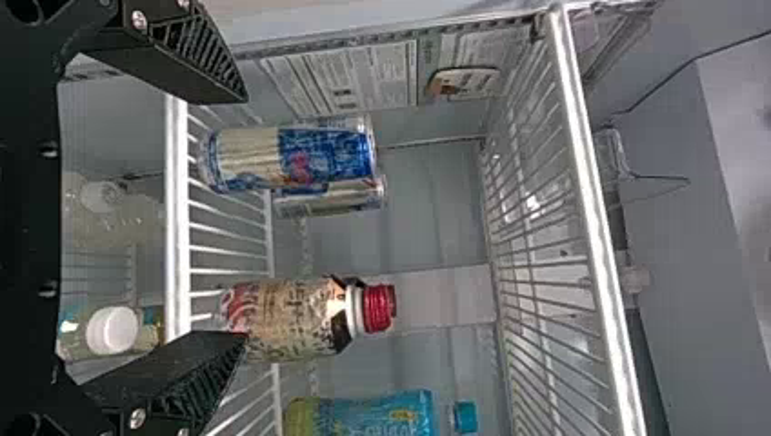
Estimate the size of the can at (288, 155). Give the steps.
Real size: about 13.5 cm
Endpoints: (198, 165), (374, 146)
Apparent size = sqrt((374 - 198)^2 + (165 - 146)^2) = 177 px
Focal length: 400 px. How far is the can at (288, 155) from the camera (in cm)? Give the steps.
Depth = focal length * real size / apparent size = 400 * 13.5 / 177 = 30.5 cm
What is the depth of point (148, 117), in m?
0.427
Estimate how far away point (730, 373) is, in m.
0.406
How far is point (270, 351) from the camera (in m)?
0.299
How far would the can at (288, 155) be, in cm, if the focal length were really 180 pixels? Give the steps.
Depth = focal length * real size / apparent size = 180 * 13.5 / 177 = 13.7 cm
